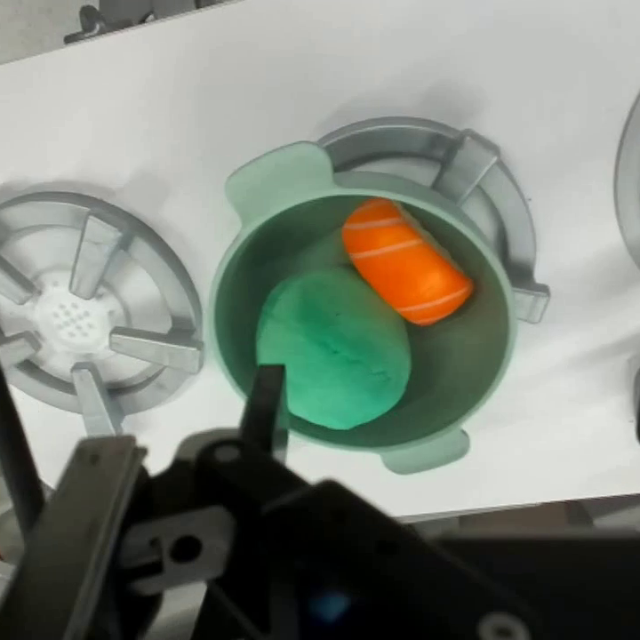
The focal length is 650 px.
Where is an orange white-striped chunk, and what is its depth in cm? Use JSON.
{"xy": [409, 267], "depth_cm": 24.8}
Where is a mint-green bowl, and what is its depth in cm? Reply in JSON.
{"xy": [448, 372], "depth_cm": 28.2}
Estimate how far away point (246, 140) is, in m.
0.294
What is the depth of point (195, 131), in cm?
29.5
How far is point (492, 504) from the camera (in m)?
0.392
